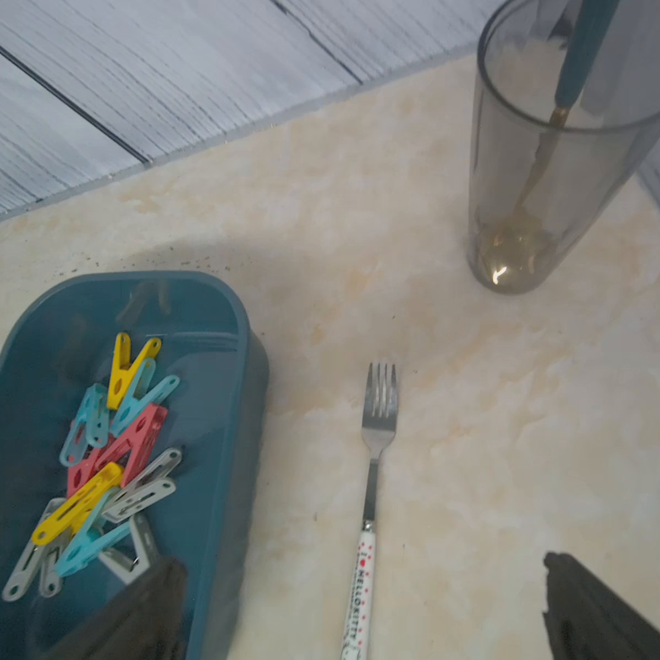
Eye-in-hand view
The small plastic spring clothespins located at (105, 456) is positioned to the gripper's left.
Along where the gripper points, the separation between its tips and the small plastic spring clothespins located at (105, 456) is 13.7 cm.
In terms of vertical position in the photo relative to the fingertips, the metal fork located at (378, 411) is further up.
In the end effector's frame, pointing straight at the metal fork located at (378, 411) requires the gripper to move down.
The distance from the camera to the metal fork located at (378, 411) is 24.9 cm.
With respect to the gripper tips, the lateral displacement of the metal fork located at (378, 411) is 0.5 cm to the right.
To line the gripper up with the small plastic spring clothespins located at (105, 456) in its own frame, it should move 18.8 cm to the left and 9.6 cm down.
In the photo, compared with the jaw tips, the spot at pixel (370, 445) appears higher.
